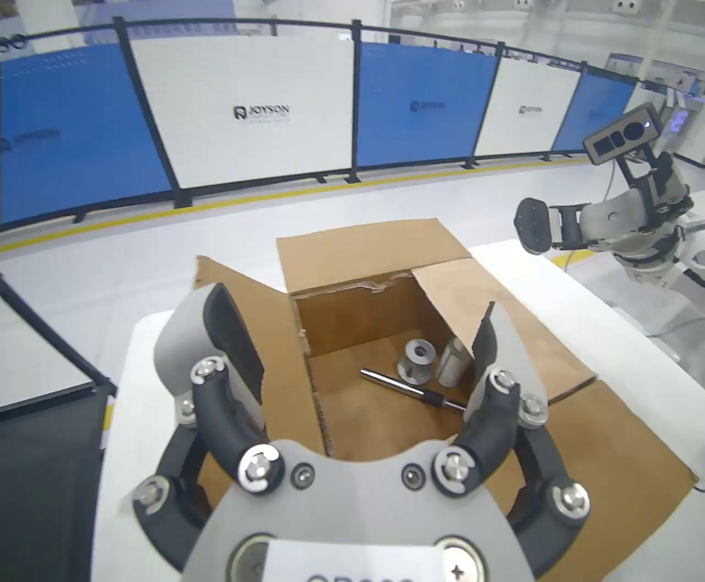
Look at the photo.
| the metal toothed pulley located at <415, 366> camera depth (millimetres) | 401 |
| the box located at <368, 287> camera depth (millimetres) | 385 |
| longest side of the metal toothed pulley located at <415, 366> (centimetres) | 7.6 |
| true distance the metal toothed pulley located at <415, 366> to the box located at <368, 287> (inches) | 5.6 |
